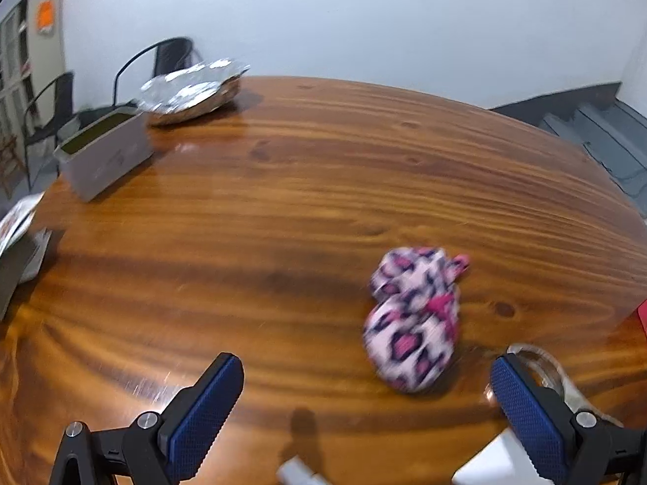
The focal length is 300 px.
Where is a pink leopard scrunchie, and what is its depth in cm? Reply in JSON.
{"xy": [410, 333], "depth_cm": 14.3}
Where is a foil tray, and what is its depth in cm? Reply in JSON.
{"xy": [190, 92], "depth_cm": 40.8}
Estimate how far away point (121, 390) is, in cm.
12.4
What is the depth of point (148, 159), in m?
0.275
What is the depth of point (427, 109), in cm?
46.8
